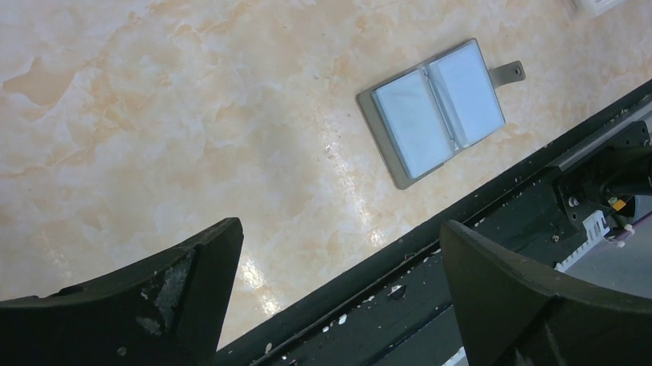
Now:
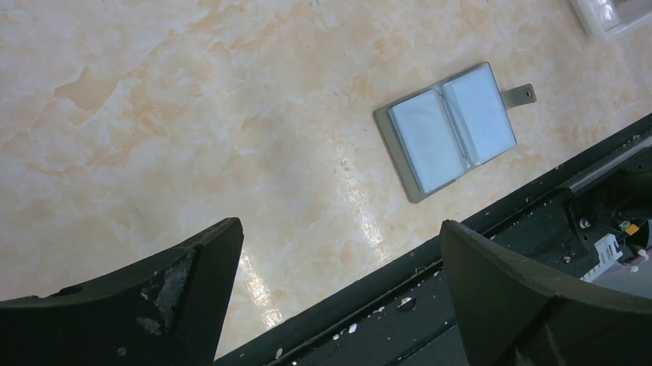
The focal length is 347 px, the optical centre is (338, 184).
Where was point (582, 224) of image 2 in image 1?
[571, 203]
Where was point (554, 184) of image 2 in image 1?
[543, 163]
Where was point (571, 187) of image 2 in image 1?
[560, 165]
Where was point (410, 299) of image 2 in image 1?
[399, 286]
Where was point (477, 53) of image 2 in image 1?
[464, 29]
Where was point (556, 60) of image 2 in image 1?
[545, 34]
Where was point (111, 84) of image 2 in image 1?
[68, 75]
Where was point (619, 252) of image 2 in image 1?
[606, 228]
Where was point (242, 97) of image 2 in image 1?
[214, 85]
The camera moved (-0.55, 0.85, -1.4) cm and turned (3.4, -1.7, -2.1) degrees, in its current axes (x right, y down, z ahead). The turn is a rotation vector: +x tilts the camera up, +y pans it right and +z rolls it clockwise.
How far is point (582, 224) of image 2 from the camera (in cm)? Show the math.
Same point in image 1: (571, 203)
Lens distortion: small
Corrected for the turn = (571, 203) rotated by (-3.4, 1.7, 2.1) degrees = (586, 233)
Parallax in y = 233 − 224 = 9 px, too small to triangulate
Depth ≈ 43.9 cm
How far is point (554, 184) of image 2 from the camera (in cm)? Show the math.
Same point in image 1: (543, 163)
Lens distortion: small
Corrected for the turn = (543, 163) rotated by (-3.4, 1.7, 2.1) degrees = (557, 191)
Parallax in y = 191 − 184 = 7 px, too small to triangulate
Depth ≈ 44.6 cm
